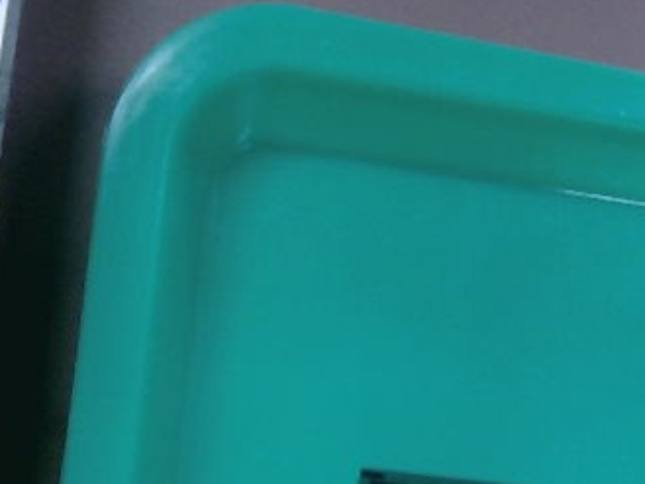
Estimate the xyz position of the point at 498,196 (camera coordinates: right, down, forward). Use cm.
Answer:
(4.6, -1.2, 23.4)

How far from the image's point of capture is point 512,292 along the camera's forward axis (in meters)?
0.232

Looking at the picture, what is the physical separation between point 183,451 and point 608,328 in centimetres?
11.4

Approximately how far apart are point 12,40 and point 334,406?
4.39 inches

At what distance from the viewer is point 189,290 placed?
0.695 ft

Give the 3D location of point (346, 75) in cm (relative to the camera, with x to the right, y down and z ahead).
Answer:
(0.5, -3.6, 20.3)

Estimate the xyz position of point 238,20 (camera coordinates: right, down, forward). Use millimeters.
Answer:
(-18, -47, 199)

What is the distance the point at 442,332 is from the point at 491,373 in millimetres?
17

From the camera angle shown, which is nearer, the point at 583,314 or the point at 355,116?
the point at 355,116

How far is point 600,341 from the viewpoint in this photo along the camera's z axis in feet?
0.767

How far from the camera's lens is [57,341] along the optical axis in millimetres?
213

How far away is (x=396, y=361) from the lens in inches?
8.86

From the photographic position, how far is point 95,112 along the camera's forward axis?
221mm

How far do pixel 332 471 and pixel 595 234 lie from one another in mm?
93

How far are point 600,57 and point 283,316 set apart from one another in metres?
0.111

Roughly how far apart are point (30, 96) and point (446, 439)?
0.129 m

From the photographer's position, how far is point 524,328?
0.231 metres

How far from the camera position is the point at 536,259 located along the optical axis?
9.20 inches

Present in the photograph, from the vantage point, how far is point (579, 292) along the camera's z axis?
9.23 inches

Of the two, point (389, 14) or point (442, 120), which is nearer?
point (442, 120)
